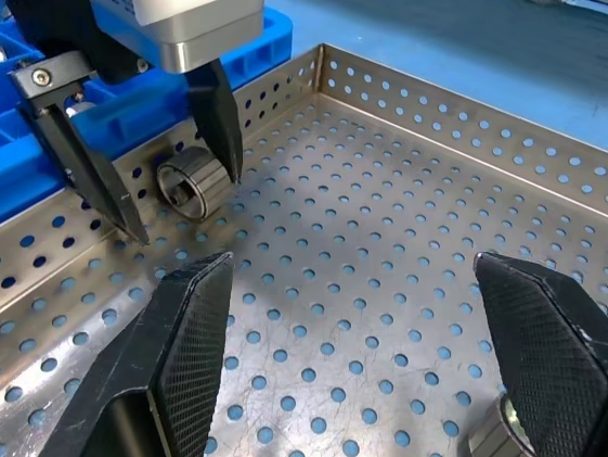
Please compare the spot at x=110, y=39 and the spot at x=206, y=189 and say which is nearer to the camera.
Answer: The spot at x=110, y=39.
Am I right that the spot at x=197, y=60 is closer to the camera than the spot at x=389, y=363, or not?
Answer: Yes.
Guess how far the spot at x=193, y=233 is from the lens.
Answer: 22.9 centimeters.
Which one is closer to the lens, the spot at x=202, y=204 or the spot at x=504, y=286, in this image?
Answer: The spot at x=504, y=286.
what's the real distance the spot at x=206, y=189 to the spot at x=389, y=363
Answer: 12.3 centimeters.
